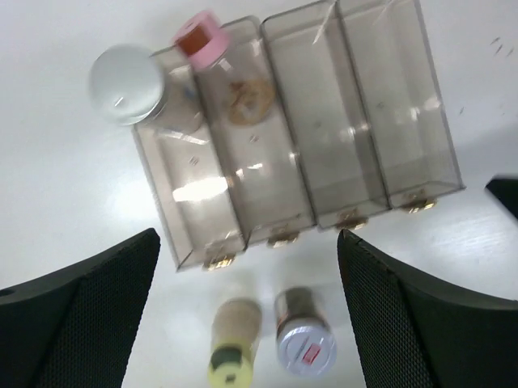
Point to the pink-capped bottle.
x=200, y=38
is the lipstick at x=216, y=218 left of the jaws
I don't see the lipstick anywhere in the frame.
Locate a grey cap with one point.
x=125, y=82
Looking at the gripper, is the yellow-capped bottle at x=231, y=356 off to its left or its right?
left
